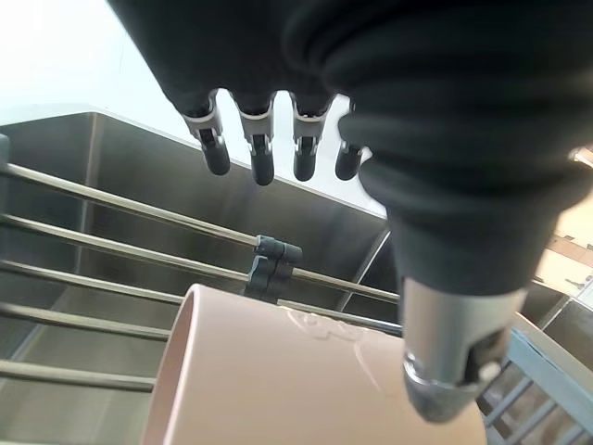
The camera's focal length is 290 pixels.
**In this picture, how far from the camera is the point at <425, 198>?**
50 mm

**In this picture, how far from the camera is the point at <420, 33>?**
42 mm

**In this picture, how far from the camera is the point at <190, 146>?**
315 mm

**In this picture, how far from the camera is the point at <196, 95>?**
103 mm

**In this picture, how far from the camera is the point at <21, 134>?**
207 mm

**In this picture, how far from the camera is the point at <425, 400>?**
68 mm

